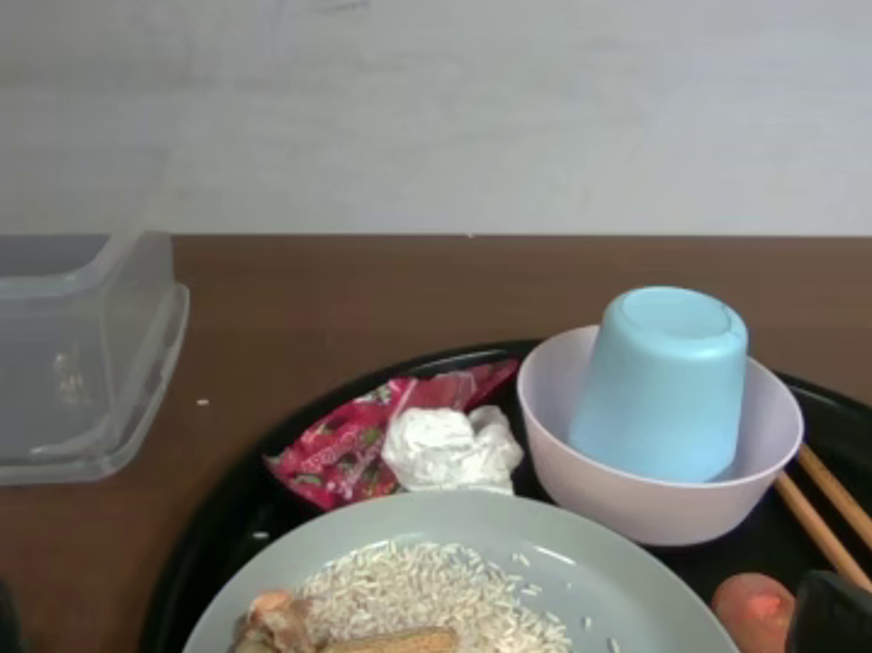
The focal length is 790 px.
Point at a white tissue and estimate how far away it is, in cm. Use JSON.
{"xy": [450, 450], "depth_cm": 34.7}
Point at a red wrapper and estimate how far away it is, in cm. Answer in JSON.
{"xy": [331, 469], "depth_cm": 36.0}
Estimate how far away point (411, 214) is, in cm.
61.6
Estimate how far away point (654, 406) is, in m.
0.321
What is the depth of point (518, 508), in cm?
32.9
